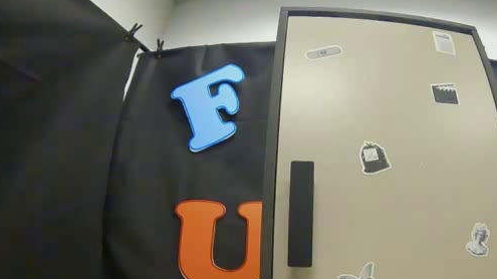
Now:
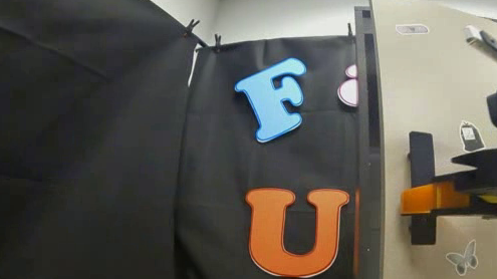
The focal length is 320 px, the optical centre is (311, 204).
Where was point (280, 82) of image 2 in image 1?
[217, 89]
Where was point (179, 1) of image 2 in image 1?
[126, 5]
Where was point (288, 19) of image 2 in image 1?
[236, 25]
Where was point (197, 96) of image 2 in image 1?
[133, 103]
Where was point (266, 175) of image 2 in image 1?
[197, 186]
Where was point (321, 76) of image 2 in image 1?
[259, 84]
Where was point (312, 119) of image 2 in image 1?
[246, 129]
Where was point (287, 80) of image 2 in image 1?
[224, 87]
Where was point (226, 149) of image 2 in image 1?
[158, 158]
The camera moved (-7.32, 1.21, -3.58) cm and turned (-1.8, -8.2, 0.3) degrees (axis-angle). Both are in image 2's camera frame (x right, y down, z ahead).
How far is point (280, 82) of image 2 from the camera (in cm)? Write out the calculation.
In image 1: (217, 89)
Lens distortion: too large to triangulate
Estimated depth: about 110.7 cm
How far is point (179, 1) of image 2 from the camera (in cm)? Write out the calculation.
In image 1: (126, 5)
Lens distortion: too large to triangulate
Estimated depth: about 153.7 cm
